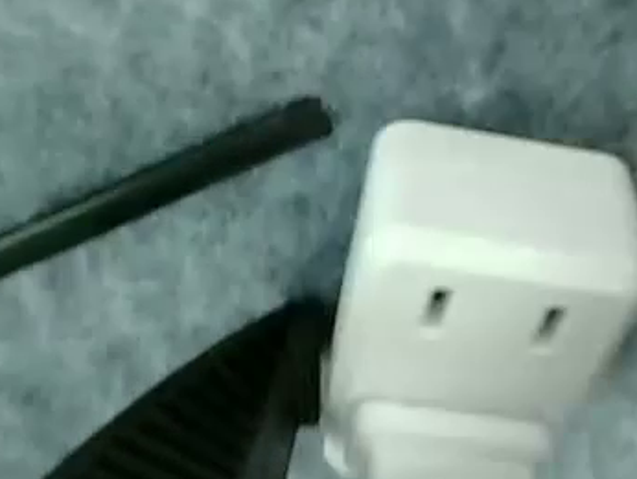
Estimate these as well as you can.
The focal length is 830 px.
How far does the camera sit from pixel (636, 251) in cm? Answer in a sentence.
Its depth is about 8.1 centimeters.

How far does the camera sit from the white outlet socket @ (486, 262) in cm? Answer in a sentence.
Its depth is about 7.9 centimeters.

How far does the camera sit from pixel (76, 56) in cm? Answer in a sentence.
Its depth is about 9.0 centimeters.

How far does the camera sit from pixel (615, 113) in cm? Answer in a sentence.
Its depth is about 10.0 centimeters.

How far does the camera sit from pixel (527, 150) in cm? Answer in a sentence.
Its depth is about 8.8 centimeters.

How far does the camera sit from pixel (343, 221) in cm? Answer in a sentence.
Its depth is about 10.6 centimeters.

what depth is pixel (216, 131) at
(in cm) Tell me briefly.
9.7 centimeters from the camera.

